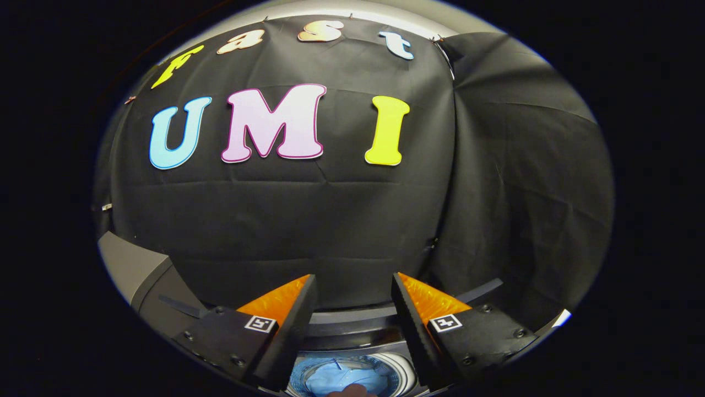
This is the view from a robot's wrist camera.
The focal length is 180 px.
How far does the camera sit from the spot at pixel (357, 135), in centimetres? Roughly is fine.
60
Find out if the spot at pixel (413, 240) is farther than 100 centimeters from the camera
nope
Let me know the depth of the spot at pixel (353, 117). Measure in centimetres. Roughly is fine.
57
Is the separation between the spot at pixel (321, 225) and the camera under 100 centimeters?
yep
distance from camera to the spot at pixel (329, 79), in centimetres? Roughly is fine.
50
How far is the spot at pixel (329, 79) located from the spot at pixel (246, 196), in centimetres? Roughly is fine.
57
